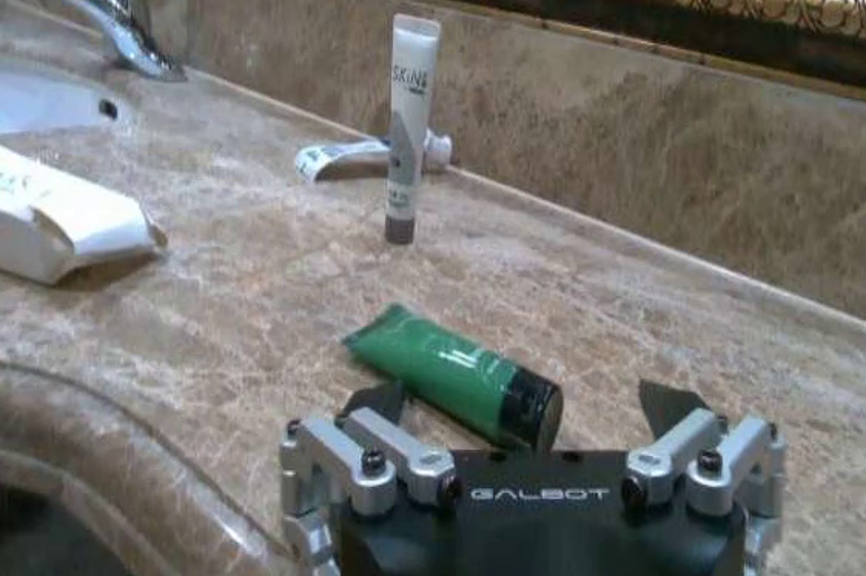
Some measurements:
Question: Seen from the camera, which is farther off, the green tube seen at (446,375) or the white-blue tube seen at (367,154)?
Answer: The white-blue tube.

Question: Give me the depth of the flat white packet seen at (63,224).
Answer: 22.6 cm.

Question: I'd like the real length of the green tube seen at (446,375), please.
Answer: 9.8 cm.

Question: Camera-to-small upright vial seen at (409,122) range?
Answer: 33.6 cm.

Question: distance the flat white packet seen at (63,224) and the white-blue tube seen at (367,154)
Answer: 25.3 cm.

